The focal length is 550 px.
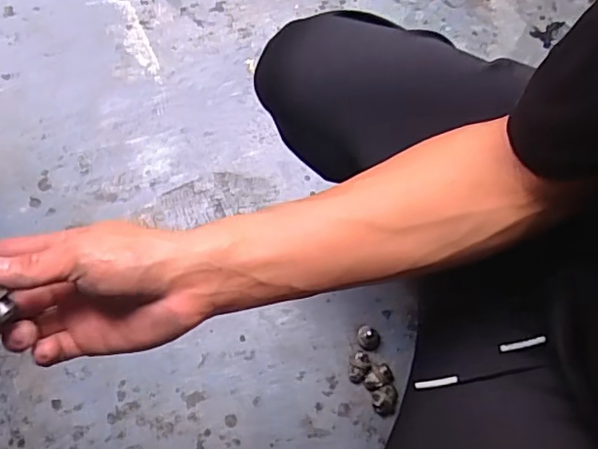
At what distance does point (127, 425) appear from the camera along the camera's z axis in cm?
69.7

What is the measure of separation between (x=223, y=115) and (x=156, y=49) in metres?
0.163

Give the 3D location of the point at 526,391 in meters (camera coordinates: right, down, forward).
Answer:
(0.175, 0.129, 0.430)

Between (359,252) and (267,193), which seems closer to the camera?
(359,252)

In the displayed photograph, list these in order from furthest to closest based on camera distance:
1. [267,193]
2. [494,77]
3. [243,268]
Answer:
[267,193] → [494,77] → [243,268]

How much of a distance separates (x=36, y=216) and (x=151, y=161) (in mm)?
183

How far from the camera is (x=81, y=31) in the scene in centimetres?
88.7

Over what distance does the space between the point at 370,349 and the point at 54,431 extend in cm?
41.6

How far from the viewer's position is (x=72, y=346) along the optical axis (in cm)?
32.9

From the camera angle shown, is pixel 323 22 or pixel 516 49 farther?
pixel 516 49

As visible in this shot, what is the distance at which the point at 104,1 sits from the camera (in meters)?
0.893

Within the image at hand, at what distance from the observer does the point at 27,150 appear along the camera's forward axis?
0.820 meters

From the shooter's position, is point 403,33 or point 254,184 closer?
point 403,33

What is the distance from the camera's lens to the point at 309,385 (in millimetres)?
710

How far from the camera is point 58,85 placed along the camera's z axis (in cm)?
85.1

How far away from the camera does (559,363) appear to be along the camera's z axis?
1.401ft

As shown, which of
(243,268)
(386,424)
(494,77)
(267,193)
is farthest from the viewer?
(267,193)

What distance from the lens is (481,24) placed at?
877 mm

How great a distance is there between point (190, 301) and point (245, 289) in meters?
0.032

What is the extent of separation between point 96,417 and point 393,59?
1.849 ft

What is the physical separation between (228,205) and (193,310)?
485 millimetres

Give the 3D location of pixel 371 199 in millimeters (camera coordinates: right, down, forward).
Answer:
(44, -15, 342)

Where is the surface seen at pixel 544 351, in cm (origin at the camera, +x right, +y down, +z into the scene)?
(18.9, 9.8, 43.0)
